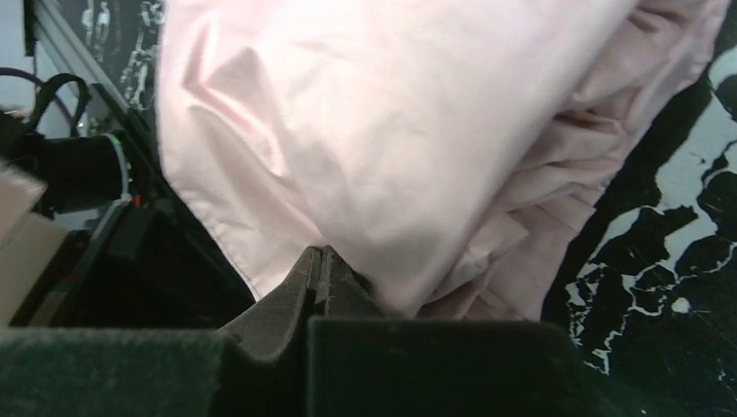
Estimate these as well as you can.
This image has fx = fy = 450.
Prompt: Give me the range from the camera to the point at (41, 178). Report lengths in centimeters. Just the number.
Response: 31.5

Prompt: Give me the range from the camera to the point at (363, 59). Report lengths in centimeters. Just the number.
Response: 11.8

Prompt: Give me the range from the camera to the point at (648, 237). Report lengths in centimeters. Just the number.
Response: 13.3

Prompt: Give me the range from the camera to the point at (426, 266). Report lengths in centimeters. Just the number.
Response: 12.2

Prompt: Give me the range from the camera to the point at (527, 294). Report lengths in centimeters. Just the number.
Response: 14.8

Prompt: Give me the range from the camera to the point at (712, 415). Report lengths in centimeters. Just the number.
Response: 13.1

